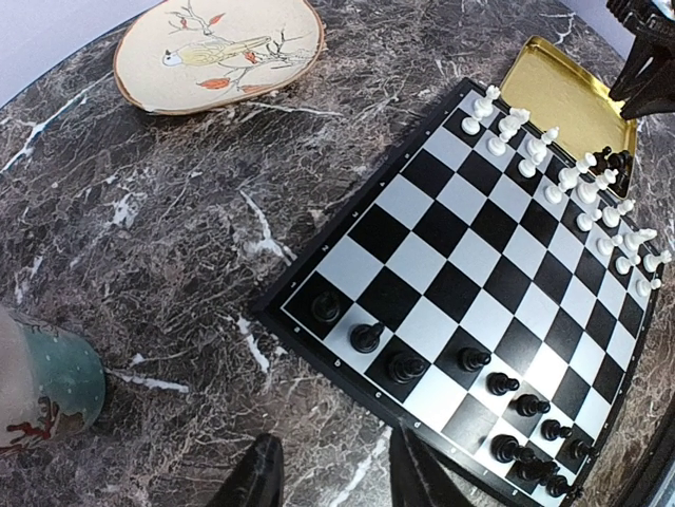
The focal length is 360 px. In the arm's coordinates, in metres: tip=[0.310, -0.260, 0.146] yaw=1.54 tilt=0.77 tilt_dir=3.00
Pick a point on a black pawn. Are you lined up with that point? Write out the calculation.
Black pawn: pixel (500, 385)
Going straight down, the gripper lands at: (315, 411)
Error right in the picture ≈ 0.117 m
Error up in the picture ≈ 0.010 m
Picture right, in the arm's axes = (cos(yaw), sin(yaw)) = (cos(1.54), sin(1.54)) = (0.031, 1.000)
Picture up, in the arm's axes = (-sin(yaw), cos(yaw)) = (-1.000, 0.031)
Move = error right × picture right + error up × picture up = 0.117 × (0.031, 1.000) + 0.010 × (-1.000, 0.031) = (-0.006, 0.117) m
Goal = tip + move = (0.310, -0.260) + (-0.006, 0.117) = (0.304, -0.143) m
Length of the move = √((-0.006)² + 0.117²) = 0.117 m
Lined up (within 0.02 m)? 0.117 ≥ 0.02, so no
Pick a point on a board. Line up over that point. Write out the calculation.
Board: pixel (450, 250)
Going straight down, the gripper lands at: (315, 411)
Error right in the picture ≈ 0.092 m
Error up in the picture ≈ 0.102 m
Picture right, in the arm's axes = (cos(yaw), sin(yaw)) = (cos(1.54), sin(1.54)) = (0.031, 1.000)
Picture up, in the arm's axes = (-sin(yaw), cos(yaw)) = (-1.000, 0.031)
Move = error right × picture right + error up × picture up = 0.092 × (0.031, 1.000) + 0.102 × (-1.000, 0.031) = (-0.099, 0.095) m
Goal = tip + move = (0.310, -0.260) + (-0.099, 0.095) = (0.211, -0.165) m
Length of the move = √((-0.099)² + 0.095²) = 0.137 m
Lined up before moving (within 0.02 m)? 0.137 ≥ 0.02, so no
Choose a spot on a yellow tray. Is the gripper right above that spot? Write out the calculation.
Yellow tray: pixel (544, 83)
Going straight down, the gripper lands at: (315, 411)
Error right in the picture ≈ 0.259 m
Error up in the picture ≈ 0.311 m
Picture right, in the arm's axes = (cos(yaw), sin(yaw)) = (cos(1.54), sin(1.54)) = (0.031, 1.000)
Picture up, in the arm's axes = (-sin(yaw), cos(yaw)) = (-1.000, 0.031)
Move = error right × picture right + error up × picture up = 0.259 × (0.031, 1.000) + 0.311 × (-1.000, 0.031) = (-0.303, 0.269) m
Goal = tip + move = (0.310, -0.260) + (-0.303, 0.269) = (0.007, 0.009) m
Length of the move = √((-0.303)² + 0.269²) = 0.405 m
Lined up (within 0.02 m)? 0.405 ≥ 0.02, so no
